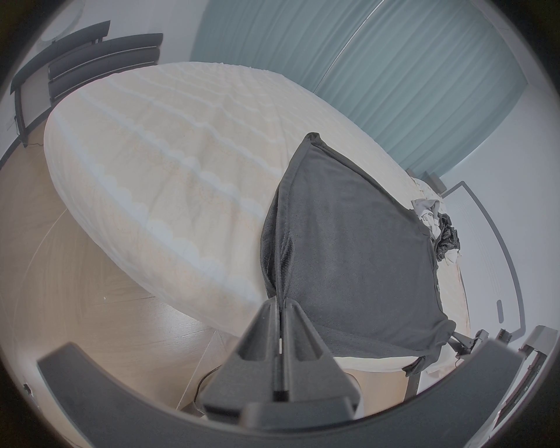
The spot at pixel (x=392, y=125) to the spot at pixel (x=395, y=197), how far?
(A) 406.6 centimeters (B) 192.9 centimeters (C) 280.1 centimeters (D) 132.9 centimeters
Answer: (D)
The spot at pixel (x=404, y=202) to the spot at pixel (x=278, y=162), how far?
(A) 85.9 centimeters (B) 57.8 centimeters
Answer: (B)
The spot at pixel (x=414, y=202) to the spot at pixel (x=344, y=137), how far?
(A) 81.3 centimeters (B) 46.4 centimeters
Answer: (B)
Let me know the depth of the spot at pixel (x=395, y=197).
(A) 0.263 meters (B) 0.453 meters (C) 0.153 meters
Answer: (B)
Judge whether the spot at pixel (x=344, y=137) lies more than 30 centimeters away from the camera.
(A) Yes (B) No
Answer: (A)
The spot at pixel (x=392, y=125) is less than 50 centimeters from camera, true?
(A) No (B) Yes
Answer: (A)
